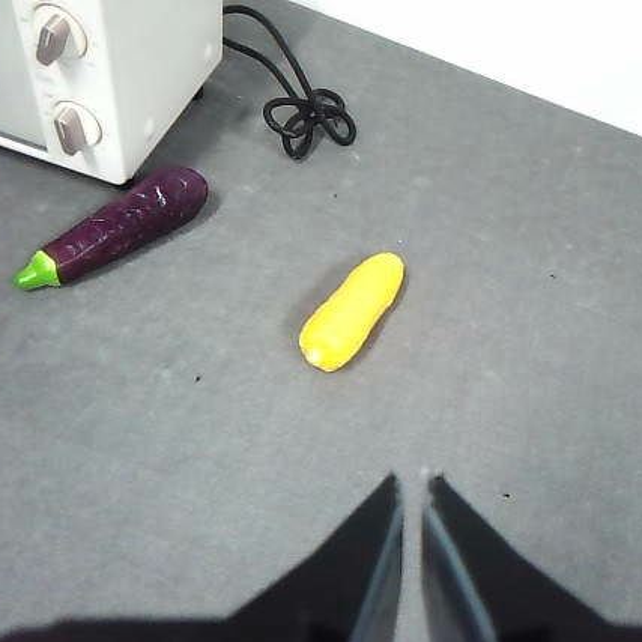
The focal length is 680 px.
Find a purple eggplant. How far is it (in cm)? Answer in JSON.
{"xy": [116, 226], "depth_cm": 52.0}
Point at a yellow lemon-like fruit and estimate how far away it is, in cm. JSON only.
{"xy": [352, 310], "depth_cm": 52.1}
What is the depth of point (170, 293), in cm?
53.4
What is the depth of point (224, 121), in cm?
66.2
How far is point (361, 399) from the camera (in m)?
0.52
